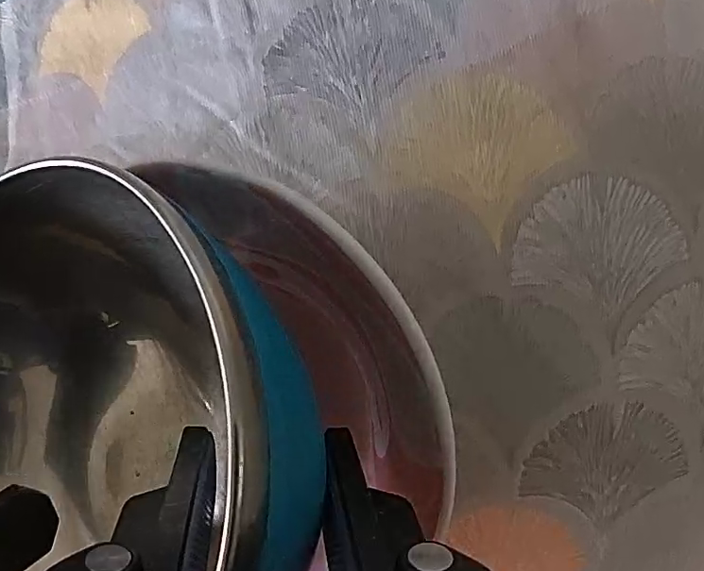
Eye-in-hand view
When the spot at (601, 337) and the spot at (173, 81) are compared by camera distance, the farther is the spot at (173, 81).
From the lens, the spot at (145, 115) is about 7.8 inches away.
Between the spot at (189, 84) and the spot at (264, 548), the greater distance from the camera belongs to the spot at (189, 84).
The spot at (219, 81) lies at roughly 7.4 inches from the camera.
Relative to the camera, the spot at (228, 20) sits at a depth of 7.3 inches.
